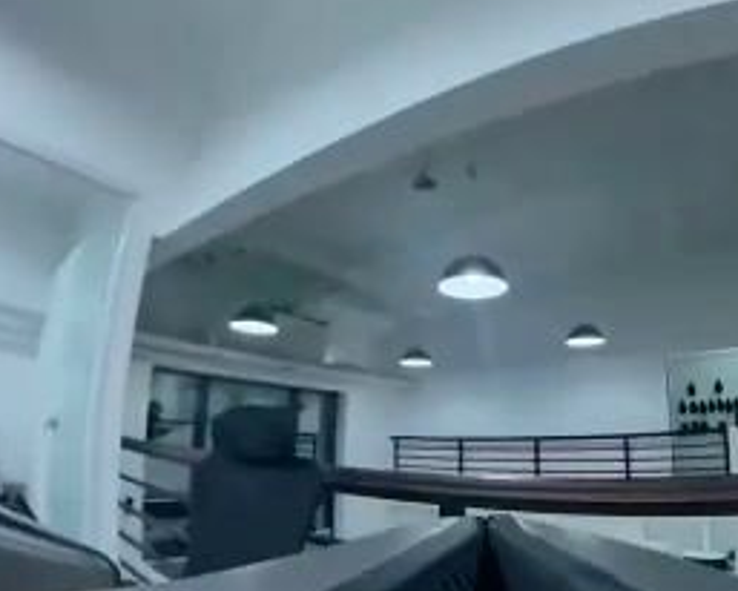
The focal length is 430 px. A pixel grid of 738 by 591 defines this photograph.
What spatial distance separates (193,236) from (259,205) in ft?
2.395

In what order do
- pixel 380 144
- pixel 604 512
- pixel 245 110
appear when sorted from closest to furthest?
pixel 604 512
pixel 380 144
pixel 245 110

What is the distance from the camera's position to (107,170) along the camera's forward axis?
2.786 m

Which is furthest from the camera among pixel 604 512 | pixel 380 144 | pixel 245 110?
pixel 245 110

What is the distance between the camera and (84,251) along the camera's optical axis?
3324mm

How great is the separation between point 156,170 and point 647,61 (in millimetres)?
3050

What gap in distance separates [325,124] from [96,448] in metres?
2.251

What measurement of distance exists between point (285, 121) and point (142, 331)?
4814mm

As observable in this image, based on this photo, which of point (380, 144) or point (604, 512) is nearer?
point (604, 512)

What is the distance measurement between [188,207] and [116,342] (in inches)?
37.04

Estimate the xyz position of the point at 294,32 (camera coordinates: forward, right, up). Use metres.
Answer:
(2.647, -0.546, 1.683)

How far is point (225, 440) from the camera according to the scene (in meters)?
1.376

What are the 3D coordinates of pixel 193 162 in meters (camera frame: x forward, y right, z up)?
(3.031, -1.250, 0.921)

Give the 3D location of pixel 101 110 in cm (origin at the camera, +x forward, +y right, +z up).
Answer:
(278.4, -186.7, 123.1)

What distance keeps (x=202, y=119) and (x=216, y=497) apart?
2907mm

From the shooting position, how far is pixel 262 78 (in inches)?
106.43

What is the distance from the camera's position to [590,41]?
1.153 metres

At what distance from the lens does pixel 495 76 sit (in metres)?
1.383

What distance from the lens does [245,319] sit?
563.4 centimetres

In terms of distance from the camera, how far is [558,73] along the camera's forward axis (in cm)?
130.1

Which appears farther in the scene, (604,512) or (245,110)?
(245,110)

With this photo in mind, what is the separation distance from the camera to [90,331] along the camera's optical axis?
9.254ft
